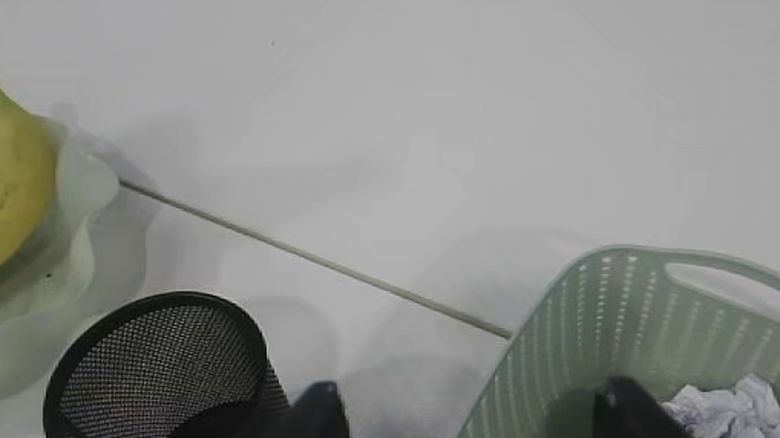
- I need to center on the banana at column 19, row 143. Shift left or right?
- Left
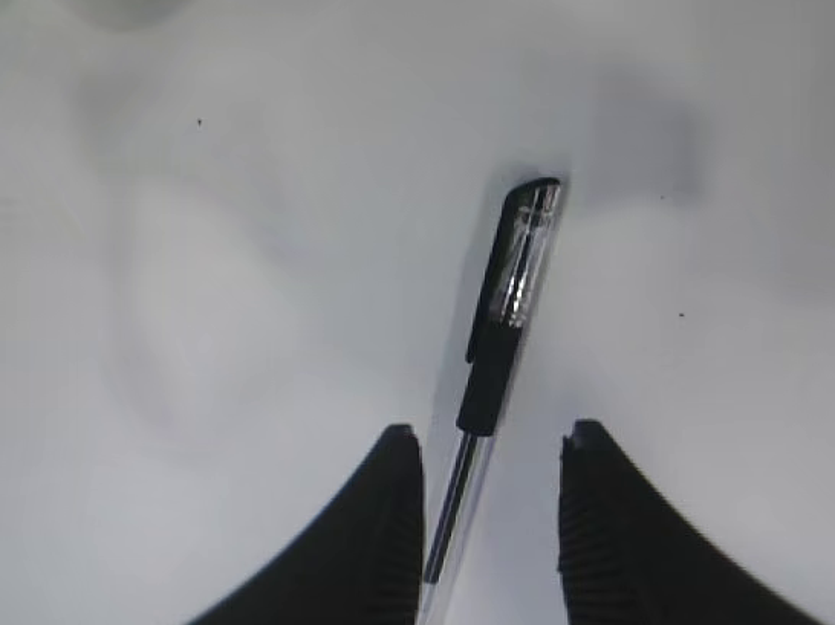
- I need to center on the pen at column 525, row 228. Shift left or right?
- Right
